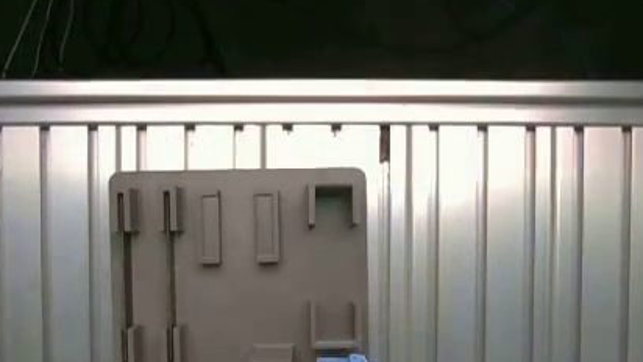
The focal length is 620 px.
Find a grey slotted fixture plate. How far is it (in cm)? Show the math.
Pixel: (241, 267)
Opposite edges: (115, 306), (366, 301)
Size in the image = √((366 - 115)² + (306 - 301)²) = 251 px
Actual size ≈ 20.0 cm
Depth = focal length × actual size / size in the image = 620 × 20.0 / 251 = 49.4 cm
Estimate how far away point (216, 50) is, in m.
1.31
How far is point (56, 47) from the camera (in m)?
1.32
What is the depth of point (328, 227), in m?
0.50
